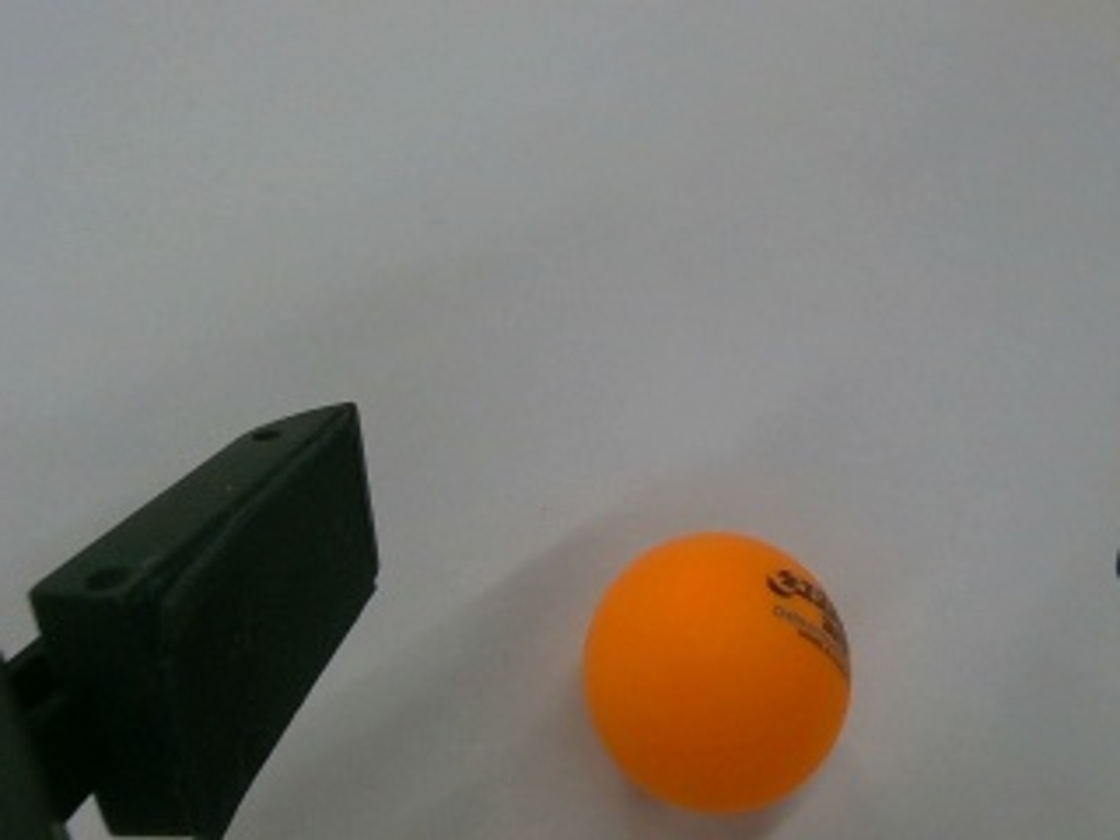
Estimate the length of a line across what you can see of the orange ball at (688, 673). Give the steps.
Real span: about 3.8 cm
Endpoints: (582, 673), (848, 673)
Apparent span = 848 - 582 = 266 px
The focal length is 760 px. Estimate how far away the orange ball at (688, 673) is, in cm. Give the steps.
Depth = focal length * real span / apparent span = 760 * 3.8 / 266 = 10.9 cm
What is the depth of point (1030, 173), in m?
0.234
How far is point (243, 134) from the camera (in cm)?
18.8
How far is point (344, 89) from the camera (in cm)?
20.3
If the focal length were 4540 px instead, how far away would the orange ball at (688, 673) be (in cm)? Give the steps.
Depth = focal length * real span / apparent span = 4540 * 3.8 / 266 = 64.9 cm
